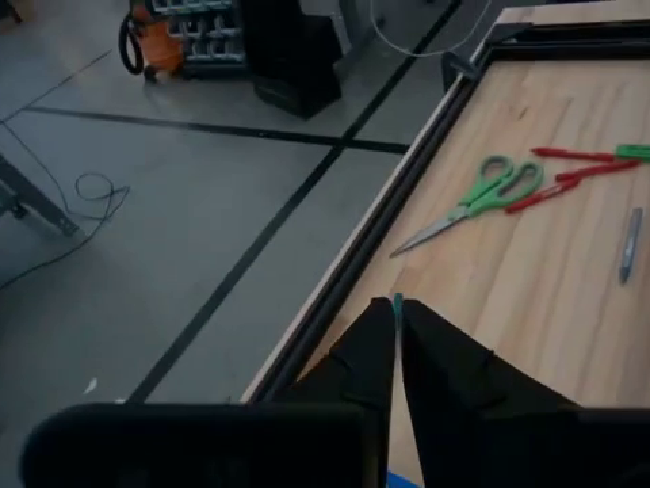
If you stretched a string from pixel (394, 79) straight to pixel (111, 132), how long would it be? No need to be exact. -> The distance of pixel (394, 79) from pixel (111, 132) is about 2.0 m.
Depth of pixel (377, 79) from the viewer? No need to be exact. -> The estimated depth of pixel (377, 79) from the camera is 2.5 m.
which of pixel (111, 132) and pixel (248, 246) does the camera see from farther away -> Seen from the camera, of pixel (111, 132) and pixel (248, 246) the further one is pixel (111, 132).
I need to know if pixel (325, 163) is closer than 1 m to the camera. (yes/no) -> no
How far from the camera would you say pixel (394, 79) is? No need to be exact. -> The range from the camera to pixel (394, 79) is 2.5 m.
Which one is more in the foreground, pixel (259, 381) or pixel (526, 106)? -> Between pixel (259, 381) and pixel (526, 106), the one more in the foreground is pixel (259, 381).
